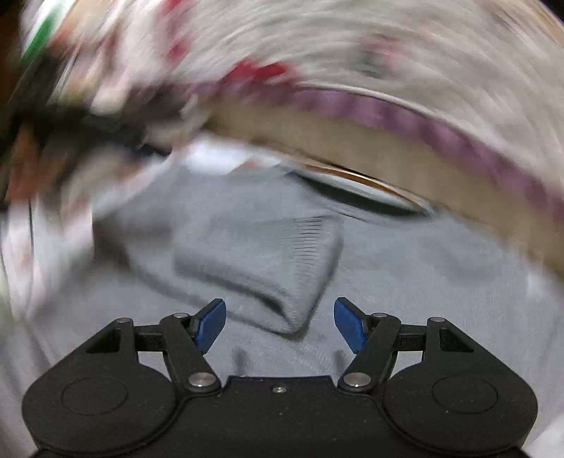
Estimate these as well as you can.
Operator: How far is the spot at pixel 308,159 from me, looking through this camera?
Robot: ~43.3 cm
Operator: The spot at pixel 97,187 vs the spot at pixel 374,93, which is nearer the lens?
Robot: the spot at pixel 374,93
Operator: Check if the spot at pixel 449,210 is closer to camera than the spot at pixel 458,336.
Robot: no
Operator: how far is it the spot at pixel 374,93 to the spot at pixel 308,159
Robot: ~16.5 cm
Operator: If you stretched a string from the spot at pixel 458,336 straight to the spot at pixel 97,187, how long would it be?
Robot: ~52.1 cm
Operator: What distance is the spot at pixel 416,199 from the camera at?
Robot: ~35.3 cm
Operator: distance camera the spot at pixel 360,208
Robot: ~30.2 cm
